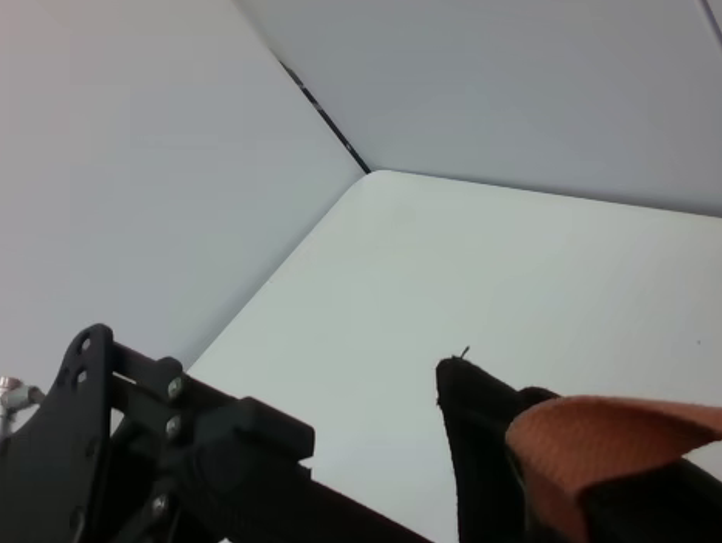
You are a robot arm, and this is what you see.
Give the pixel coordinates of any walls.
(521, 62)
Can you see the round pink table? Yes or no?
No
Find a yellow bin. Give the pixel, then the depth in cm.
Not in view
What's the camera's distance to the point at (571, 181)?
~60 cm
